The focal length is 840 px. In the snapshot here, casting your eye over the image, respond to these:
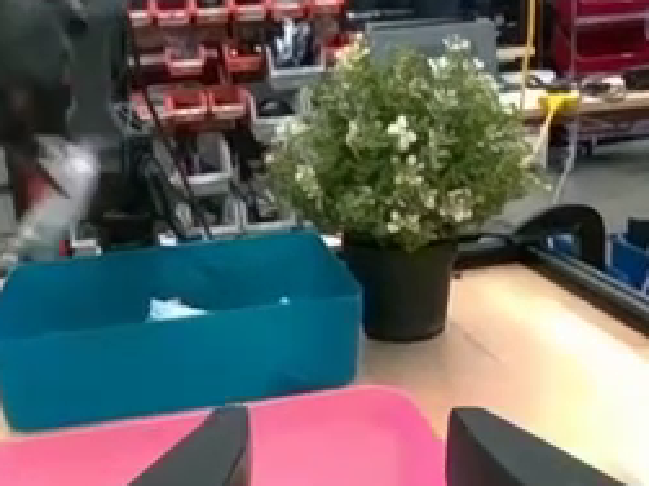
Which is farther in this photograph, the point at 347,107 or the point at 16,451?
the point at 347,107

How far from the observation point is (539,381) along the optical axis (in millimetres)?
556

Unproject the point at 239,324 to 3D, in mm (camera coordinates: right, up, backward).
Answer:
(-52, -50, -501)

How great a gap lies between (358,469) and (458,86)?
28.1cm

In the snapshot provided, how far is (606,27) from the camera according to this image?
331.2cm

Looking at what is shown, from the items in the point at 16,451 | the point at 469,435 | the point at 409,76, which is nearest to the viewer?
the point at 469,435

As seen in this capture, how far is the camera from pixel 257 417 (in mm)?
400

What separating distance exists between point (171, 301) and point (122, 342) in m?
0.14

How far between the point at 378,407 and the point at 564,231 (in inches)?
18.89

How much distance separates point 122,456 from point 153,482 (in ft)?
1.09

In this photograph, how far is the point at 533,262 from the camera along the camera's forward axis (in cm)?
79.4

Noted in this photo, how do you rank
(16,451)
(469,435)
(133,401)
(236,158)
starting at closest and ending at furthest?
(469,435) < (16,451) < (133,401) < (236,158)

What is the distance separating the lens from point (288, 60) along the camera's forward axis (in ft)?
8.03

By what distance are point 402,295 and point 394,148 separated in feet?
0.37

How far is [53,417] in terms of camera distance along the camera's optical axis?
0.49 metres

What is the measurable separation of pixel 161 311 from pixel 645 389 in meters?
0.34

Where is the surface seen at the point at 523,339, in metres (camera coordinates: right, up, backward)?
(0.146, -0.073, -0.626)

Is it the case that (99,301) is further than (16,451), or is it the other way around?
(99,301)

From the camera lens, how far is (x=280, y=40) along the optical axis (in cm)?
243.7

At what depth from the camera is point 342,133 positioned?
0.59 meters

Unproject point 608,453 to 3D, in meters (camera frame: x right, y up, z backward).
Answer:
(0.156, -0.117, -0.464)

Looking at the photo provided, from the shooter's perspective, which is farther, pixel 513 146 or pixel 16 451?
pixel 513 146

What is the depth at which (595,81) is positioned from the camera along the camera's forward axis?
2986mm
